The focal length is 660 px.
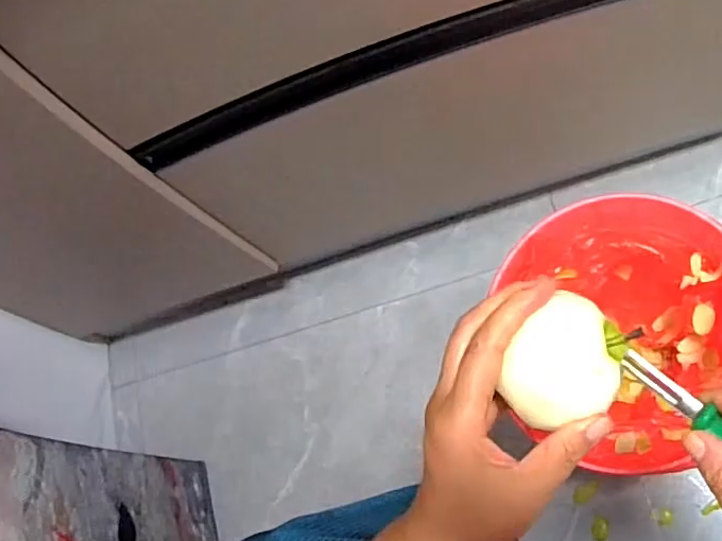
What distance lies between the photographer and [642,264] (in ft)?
2.063

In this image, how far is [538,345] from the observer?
12.47 inches

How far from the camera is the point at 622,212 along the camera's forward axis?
0.627m

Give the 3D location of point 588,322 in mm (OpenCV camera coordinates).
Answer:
(115, 27, 318)

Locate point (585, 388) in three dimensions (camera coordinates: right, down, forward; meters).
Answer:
(0.110, 0.060, 0.310)

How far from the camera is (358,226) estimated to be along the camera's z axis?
1029 mm

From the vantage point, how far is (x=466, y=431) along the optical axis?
0.315 m

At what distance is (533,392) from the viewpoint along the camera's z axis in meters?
0.318

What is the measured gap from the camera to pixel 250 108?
2.063ft

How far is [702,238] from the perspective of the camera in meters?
0.604

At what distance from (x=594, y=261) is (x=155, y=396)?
87.1 cm

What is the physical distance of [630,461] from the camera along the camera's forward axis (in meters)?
0.547

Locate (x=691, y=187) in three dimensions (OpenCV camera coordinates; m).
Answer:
(0.475, -0.120, 0.855)

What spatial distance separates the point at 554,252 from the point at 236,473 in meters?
0.678
